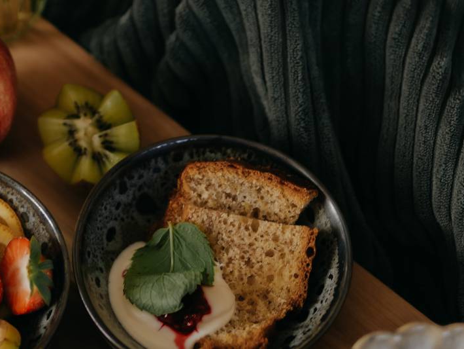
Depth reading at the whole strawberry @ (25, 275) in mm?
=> 708 mm
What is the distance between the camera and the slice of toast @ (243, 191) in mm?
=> 777 mm
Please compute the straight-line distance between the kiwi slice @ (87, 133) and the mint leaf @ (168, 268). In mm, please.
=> 103 mm
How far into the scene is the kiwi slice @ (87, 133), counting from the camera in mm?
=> 804 mm
